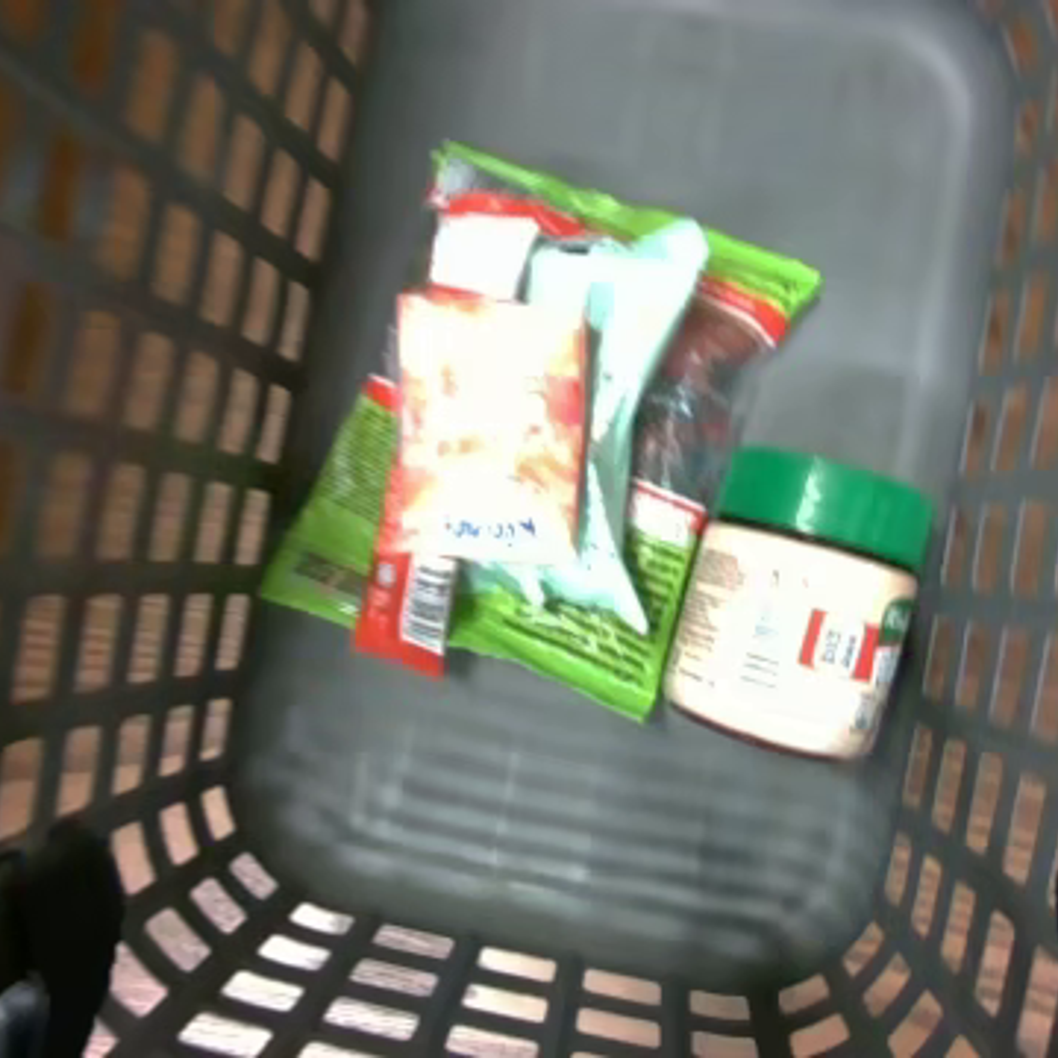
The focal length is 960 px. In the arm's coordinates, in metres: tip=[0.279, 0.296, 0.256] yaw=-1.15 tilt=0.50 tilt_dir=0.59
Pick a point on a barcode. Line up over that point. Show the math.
Barcode: at (430, 577)
Where the gripper would land: (650, 656)
Error right in the picture ≈ -0.070 m
Error up in the picture ≈ 0.026 m
Picture right, in the arm's axes = (cos(yaw), sin(yaw)) = (cos(-1.15), sin(-1.15)) = (0.408, -0.913)
Picture up, in the arm's axes = (-sin(yaw), cos(yaw)) = (0.913, 0.408)
Move = error right × picture right + error up × picture up = -0.070 × (0.408, -0.913) + 0.026 × (0.913, 0.408) = (-0.005, 0.075) m
Target = tip + move = (0.279, 0.296) + (-0.005, 0.075) = (0.274, 0.371) m
Distance to move = √((-0.005)² + 0.075²) = 0.075 m
Lined up before moving (within 0.02 m)? 0.075 ≥ 0.02, so no
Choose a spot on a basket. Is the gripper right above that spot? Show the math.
Basket: at (33, 236)
Where the gripper would land: (650, 656)
Error right in the picture ≈ -0.131 m
Error up in the picture ≈ 0.101 m
Picture right, in the arm's axes = (cos(yaw), sin(yaw)) = (cos(-1.15), sin(-1.15)) = (0.408, -0.913)
Picture up, in the arm's axes = (-sin(yaw), cos(yaw)) = (0.913, 0.408)
Move = error right × picture right + error up × picture up = -0.131 × (0.408, -0.913) + 0.101 × (0.913, 0.408) = (0.039, 0.161) m
Target = tip + move = (0.279, 0.296) + (0.039, 0.161) = (0.318, 0.457) m
Distance to move = √(0.039² + 0.161²) = 0.166 m
Lined up (within 0.02 m)? 0.166 ≥ 0.02, so no
